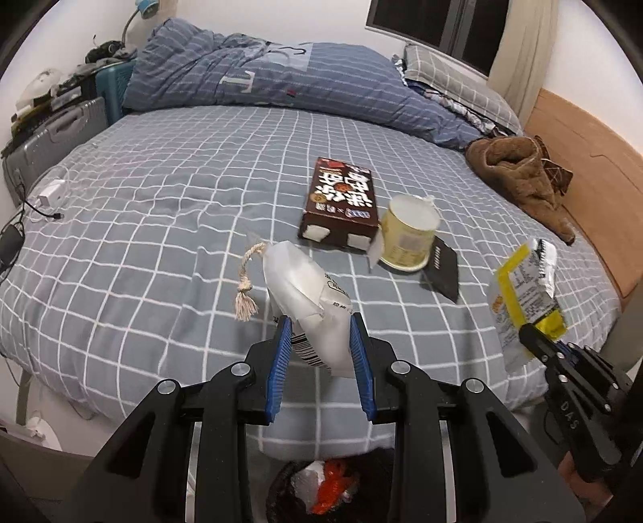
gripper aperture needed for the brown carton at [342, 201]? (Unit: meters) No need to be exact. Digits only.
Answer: 0.09
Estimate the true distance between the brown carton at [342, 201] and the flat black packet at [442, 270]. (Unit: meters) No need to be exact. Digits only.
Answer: 0.16
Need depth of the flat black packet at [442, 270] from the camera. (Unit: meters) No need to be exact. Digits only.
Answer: 0.30
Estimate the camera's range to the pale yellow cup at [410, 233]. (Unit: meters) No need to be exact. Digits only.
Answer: 0.26
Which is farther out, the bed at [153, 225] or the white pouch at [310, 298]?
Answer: bed
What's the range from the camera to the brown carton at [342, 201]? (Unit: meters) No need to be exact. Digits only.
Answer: 0.30
